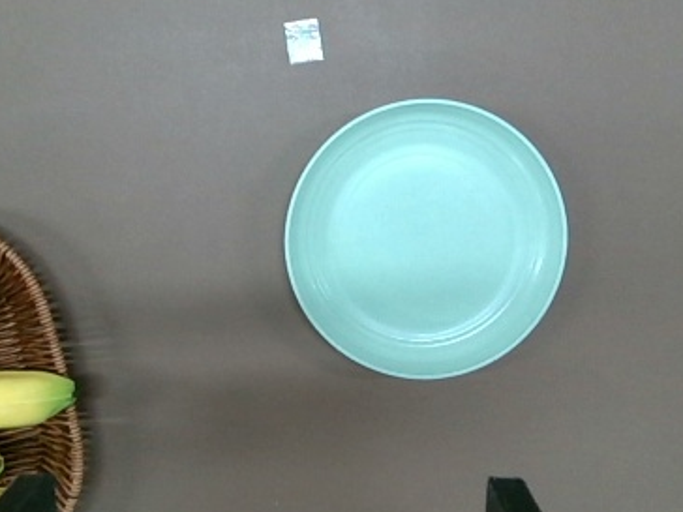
After a pan to centre the wicker basket near (x=15, y=332) that stops halfway, on which side of centre does the wicker basket near (x=15, y=332) remain, left or right? Answer in JSON.
Answer:
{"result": "left"}
Say someone nudges the wicker basket near (x=15, y=332) straight away from the middle of the picture. Would it slide left or right? Answer in JSON.
Answer:
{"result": "left"}
